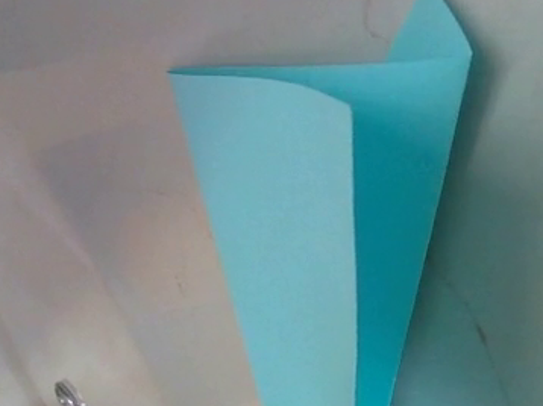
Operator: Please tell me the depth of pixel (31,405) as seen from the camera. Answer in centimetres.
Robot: 69.3
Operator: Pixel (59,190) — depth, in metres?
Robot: 0.257
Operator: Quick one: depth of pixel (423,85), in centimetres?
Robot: 8.0
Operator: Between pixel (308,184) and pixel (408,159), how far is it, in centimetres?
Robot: 2.9
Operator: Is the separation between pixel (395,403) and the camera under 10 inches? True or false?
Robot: True.
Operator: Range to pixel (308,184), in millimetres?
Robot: 111
